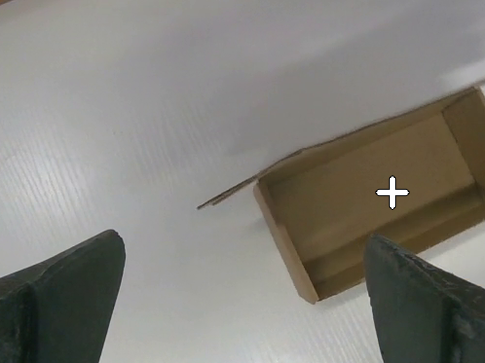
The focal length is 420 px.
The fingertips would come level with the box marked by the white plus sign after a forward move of 13.7 cm.
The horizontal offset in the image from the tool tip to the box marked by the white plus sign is 11.5 cm right.
